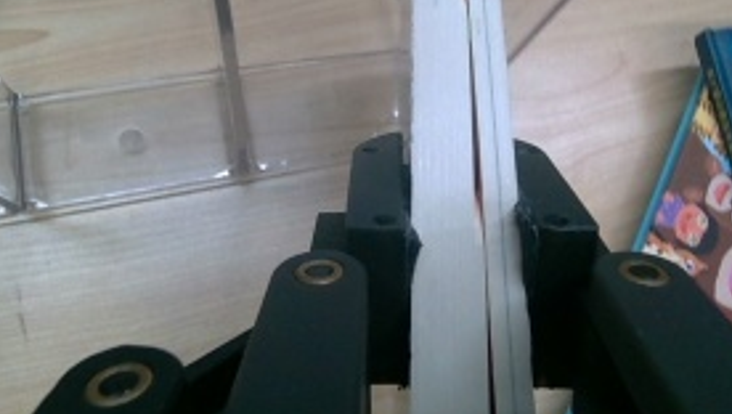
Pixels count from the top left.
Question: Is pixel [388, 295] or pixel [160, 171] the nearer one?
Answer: pixel [388, 295]

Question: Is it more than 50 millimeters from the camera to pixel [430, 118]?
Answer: yes

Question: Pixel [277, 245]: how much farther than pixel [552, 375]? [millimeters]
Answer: 140 millimeters

